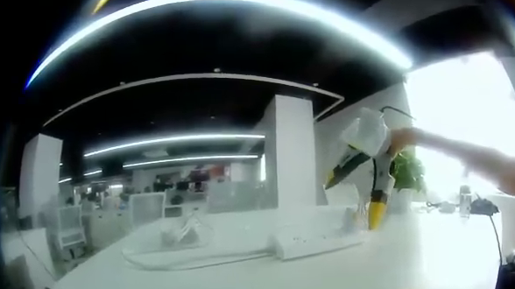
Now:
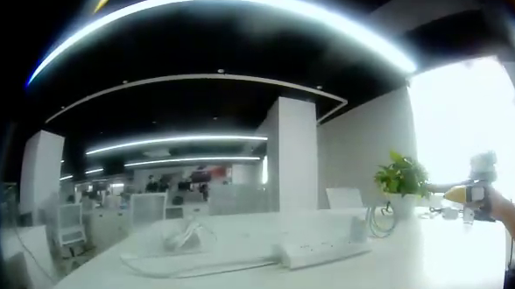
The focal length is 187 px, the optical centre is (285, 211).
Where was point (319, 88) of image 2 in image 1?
[315, 85]
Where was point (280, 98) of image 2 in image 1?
[277, 96]
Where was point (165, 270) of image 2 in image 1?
[164, 263]
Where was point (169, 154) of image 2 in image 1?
[167, 154]
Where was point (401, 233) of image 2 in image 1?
[396, 226]
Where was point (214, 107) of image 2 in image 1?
[211, 106]
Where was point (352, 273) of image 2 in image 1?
[345, 263]
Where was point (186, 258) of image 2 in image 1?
[184, 252]
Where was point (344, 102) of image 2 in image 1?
[341, 98]
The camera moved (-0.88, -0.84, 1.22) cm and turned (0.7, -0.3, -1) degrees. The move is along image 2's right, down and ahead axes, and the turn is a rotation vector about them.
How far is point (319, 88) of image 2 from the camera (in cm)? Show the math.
In image 1: (315, 85)
Lens distortion: too large to triangulate
Depth ≈ 255.3 cm
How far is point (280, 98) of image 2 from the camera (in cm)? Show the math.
In image 1: (277, 96)
Lens distortion: too large to triangulate
Depth ≈ 274.2 cm
